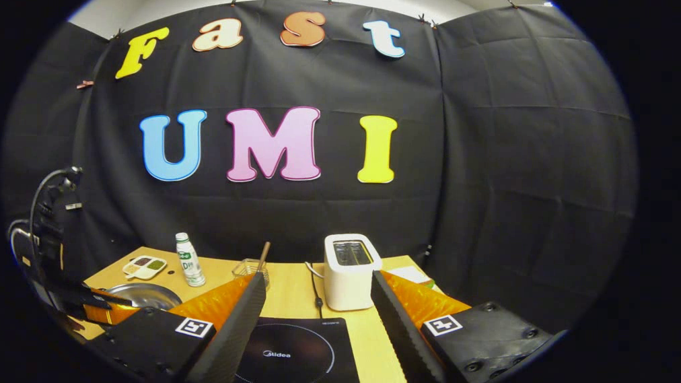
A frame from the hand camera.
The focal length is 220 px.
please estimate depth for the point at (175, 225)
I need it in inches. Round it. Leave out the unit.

29

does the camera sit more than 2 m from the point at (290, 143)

no

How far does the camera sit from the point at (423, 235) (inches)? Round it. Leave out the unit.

42

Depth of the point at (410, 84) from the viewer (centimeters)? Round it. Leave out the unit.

91

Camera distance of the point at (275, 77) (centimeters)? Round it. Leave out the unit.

76

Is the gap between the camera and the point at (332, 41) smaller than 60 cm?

no

